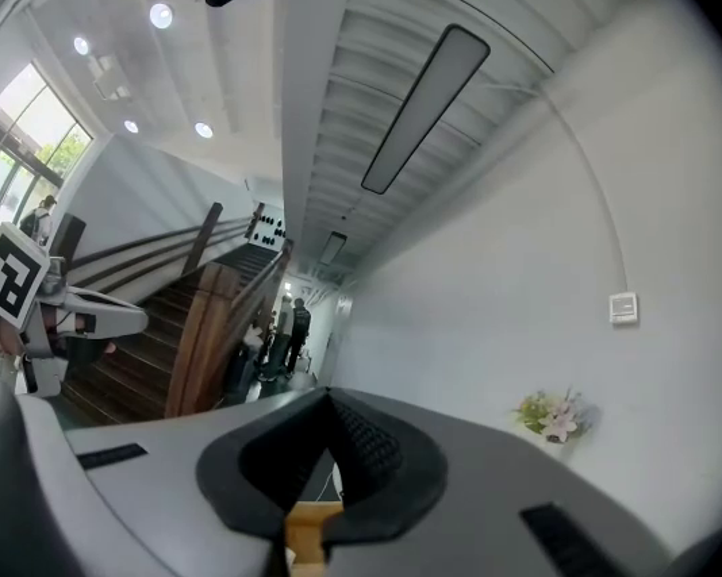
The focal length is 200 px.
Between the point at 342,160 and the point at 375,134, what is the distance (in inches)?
16.77

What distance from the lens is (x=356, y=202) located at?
2.307 m

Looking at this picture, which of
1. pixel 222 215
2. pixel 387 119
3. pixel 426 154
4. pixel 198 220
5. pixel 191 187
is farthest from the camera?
pixel 222 215

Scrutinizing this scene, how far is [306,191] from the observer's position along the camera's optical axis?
2.123 meters

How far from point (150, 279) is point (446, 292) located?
124.94 inches

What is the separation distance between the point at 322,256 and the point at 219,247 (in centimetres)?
221.9

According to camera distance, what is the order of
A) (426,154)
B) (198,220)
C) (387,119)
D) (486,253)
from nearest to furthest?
(486,253) < (387,119) < (426,154) < (198,220)

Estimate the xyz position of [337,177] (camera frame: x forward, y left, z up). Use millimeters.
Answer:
(1969, 223, 1163)

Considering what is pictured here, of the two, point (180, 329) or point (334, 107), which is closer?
point (334, 107)

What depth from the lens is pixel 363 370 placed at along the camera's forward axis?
7.025 ft

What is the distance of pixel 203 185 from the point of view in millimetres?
2356

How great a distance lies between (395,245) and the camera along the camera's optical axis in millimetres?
2426

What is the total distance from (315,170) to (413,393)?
2176 mm

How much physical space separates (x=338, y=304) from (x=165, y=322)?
3.403m

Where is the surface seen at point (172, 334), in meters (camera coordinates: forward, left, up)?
(1.509, 1.881, -0.474)

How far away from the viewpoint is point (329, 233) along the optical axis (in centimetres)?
318.5

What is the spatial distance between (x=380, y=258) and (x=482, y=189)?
1.726m

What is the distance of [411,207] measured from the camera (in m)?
2.195

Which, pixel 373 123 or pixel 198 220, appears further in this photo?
pixel 198 220

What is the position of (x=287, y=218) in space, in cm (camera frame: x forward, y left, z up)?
(261.8, 100.5, 98.8)

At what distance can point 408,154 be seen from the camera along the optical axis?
3.787 ft

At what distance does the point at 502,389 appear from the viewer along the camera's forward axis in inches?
28.19
